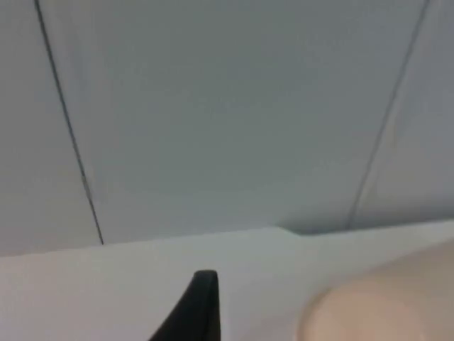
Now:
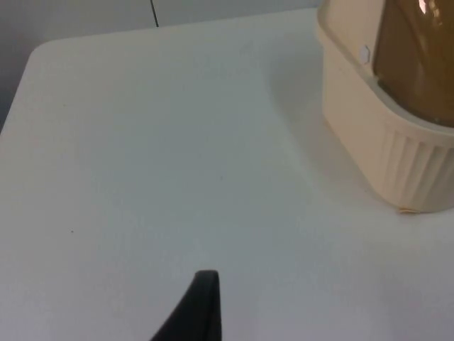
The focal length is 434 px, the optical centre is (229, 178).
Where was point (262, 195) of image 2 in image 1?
out of view
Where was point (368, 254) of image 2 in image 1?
out of view
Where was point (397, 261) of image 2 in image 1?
out of view
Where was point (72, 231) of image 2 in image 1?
out of view
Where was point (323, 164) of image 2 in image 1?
out of view
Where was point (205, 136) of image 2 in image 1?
out of view
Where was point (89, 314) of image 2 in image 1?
out of view
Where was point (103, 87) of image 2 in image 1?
out of view
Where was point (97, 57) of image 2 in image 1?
[28, 296]
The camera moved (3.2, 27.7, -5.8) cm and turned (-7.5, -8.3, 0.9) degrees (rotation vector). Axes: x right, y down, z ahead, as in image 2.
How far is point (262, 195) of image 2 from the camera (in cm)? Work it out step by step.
Match in image 1: out of view, so can't triangulate
Depth ~ 49.2 cm
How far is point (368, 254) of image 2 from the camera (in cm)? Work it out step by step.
Match in image 1: out of view, so can't triangulate
Depth ~ 43.1 cm
